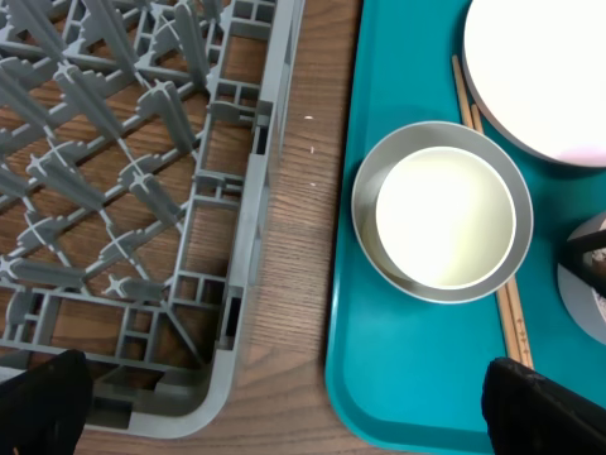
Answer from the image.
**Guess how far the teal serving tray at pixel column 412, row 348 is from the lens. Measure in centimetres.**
Its depth is about 29.3 cm.

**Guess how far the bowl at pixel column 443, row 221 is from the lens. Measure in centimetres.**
Its depth is about 22.0 cm.

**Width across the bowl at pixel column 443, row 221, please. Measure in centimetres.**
Around 11.9 cm, I'd say.

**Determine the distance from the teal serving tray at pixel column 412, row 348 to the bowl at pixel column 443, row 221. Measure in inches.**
4.5 in

